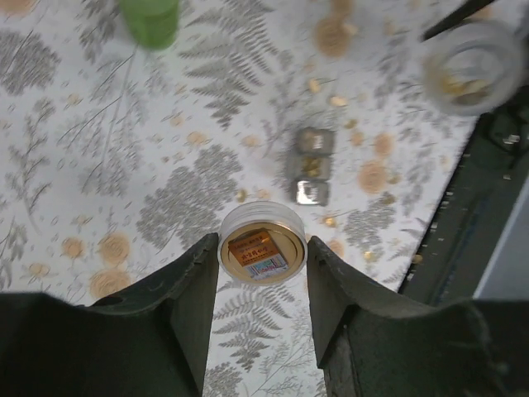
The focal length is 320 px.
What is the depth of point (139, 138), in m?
0.326
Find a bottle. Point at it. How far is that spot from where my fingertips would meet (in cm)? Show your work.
Where the fingertips would meet: at (261, 243), depth ~ 14.9 cm
Bottle: at (151, 20), depth ~ 25.3 cm
Ahead = object depth - fingertip depth = 25.3 - 14.9 = 10.4 cm
Right of the fingertips ~ -8.8 cm
Down from the fingertips ~ -16.3 cm
Straight-line distance = sqrt(ahead**2 + right**2 + down**2) = sqrt(10.4**2 + (-8.8)**2 + (-16.3)**2) = 21.2 cm
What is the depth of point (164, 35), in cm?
29.1
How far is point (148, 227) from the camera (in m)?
0.339
